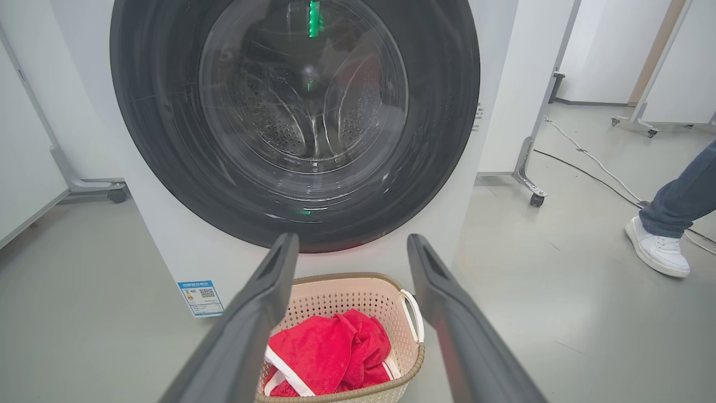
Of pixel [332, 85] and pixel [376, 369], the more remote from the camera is pixel [376, 369].
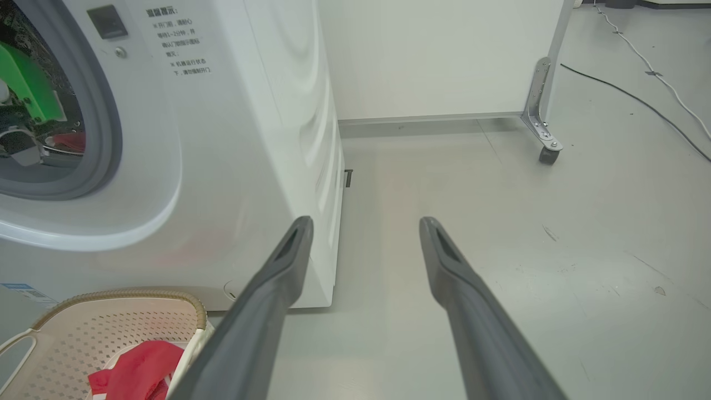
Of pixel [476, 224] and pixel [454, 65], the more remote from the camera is pixel [454, 65].
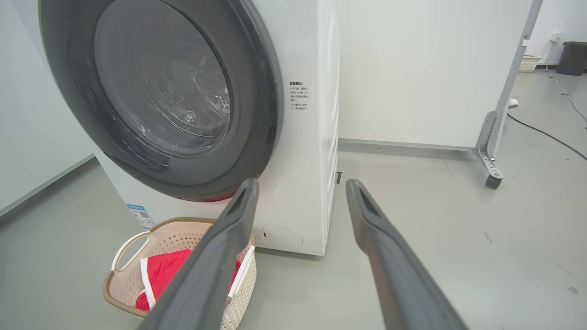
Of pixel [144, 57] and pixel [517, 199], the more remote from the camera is pixel [517, 199].
